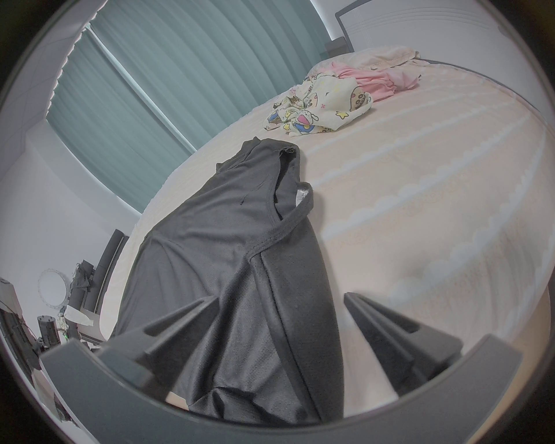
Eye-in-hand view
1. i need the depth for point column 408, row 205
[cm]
11.2 centimeters
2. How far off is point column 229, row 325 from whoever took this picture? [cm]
12.7 centimeters
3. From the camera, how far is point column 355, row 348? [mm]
77 millimeters
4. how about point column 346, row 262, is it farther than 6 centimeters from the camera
Yep
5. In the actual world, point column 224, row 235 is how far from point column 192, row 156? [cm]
122.7 centimeters
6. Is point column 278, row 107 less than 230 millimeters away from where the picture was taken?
Nope
